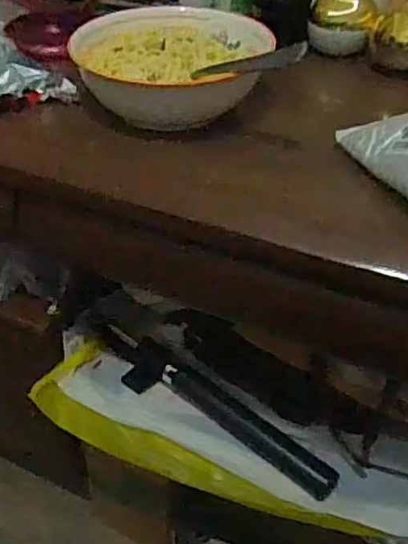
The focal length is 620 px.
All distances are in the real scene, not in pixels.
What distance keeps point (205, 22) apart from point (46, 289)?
323 mm

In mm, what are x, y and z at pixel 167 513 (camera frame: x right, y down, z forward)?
(-54, 358, 880)

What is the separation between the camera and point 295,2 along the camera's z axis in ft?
2.326

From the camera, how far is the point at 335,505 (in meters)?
0.665

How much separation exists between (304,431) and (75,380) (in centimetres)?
26.9

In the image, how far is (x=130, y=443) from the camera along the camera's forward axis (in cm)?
70.1

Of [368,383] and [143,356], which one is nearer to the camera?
[368,383]

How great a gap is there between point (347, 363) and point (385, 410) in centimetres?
6.1

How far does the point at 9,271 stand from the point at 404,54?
0.467 metres

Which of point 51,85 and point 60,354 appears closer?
point 51,85

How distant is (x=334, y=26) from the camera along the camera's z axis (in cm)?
70.2

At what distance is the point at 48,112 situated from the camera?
0.616 metres

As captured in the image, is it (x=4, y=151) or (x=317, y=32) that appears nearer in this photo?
(x=4, y=151)

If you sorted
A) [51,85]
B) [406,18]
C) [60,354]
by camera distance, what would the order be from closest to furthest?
[51,85], [406,18], [60,354]

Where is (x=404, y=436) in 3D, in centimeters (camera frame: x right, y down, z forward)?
(20.1, 17.0, 64.5)

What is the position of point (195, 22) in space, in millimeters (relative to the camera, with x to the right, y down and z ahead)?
(-12, -222, 604)

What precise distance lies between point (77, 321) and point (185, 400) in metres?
0.159

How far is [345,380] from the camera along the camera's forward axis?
2.202 feet

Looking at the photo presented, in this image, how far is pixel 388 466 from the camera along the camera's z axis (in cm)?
64.8

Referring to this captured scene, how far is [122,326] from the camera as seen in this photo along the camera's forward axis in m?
0.738

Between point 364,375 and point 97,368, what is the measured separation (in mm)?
301

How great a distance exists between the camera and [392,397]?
2.123 ft

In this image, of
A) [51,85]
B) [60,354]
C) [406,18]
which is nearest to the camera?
[51,85]
